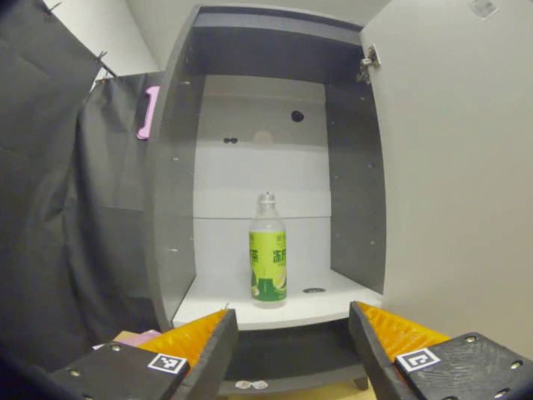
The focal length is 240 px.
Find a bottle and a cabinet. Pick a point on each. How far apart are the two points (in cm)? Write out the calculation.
Bottle: pixel (266, 249), depth ≈ 36.8 cm
Cabinet: pixel (264, 164), depth ≈ 64.1 cm
Offset across the image ≈ 18.1 cm
Depth offset = 64.1 − 36.8 = 27.3 cm
Total distance = √(offset across the image² + depth offset²) = √(18.1² + 27.3²) = 32.8 cm
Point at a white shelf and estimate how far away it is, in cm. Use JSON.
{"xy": [288, 311], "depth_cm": 35.4}
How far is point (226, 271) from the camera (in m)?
0.58
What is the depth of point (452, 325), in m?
0.20
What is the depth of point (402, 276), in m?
0.33
